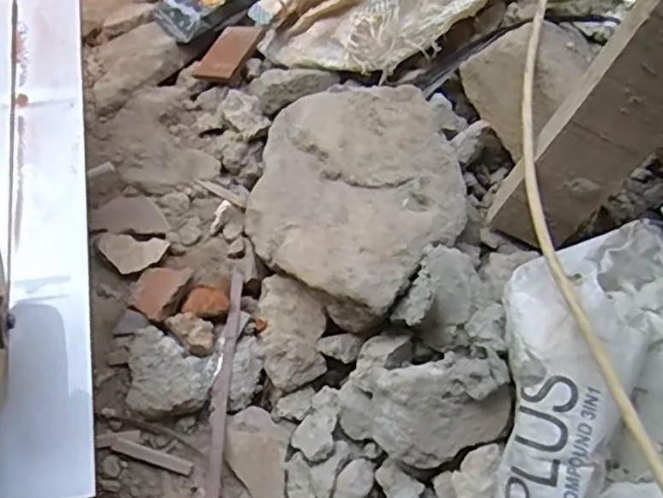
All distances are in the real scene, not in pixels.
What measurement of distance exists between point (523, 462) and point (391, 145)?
0.793ft

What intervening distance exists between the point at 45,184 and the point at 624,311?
400 mm

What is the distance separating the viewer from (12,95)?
0.482 meters

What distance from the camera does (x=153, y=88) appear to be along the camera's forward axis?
0.633 meters

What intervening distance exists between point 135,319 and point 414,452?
24.0 cm

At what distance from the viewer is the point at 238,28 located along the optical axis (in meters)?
0.645

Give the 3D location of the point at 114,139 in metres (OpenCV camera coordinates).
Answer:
(-0.202, -0.102, 0.592)

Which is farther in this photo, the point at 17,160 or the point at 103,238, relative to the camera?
the point at 103,238

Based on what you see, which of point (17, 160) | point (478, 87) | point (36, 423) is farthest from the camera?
point (478, 87)

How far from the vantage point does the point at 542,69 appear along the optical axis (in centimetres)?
48.4

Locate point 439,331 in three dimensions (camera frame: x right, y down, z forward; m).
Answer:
(0.075, 0.058, 0.444)

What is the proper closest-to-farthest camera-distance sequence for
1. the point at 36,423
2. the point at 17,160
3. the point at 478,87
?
the point at 36,423, the point at 17,160, the point at 478,87

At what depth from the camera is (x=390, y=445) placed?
42.4cm

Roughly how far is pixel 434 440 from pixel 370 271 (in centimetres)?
11.9

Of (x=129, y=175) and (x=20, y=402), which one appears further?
(x=129, y=175)

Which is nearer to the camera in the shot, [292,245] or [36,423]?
[36,423]

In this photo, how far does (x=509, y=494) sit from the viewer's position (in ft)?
1.219

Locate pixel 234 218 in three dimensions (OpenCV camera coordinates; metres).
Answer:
(-0.084, -0.026, 0.551)

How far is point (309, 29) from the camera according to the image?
0.580 metres

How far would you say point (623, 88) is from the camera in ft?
1.217

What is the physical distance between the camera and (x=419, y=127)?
1.615 ft

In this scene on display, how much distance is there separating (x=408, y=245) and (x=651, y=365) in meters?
0.171

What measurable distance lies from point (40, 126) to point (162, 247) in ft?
0.431
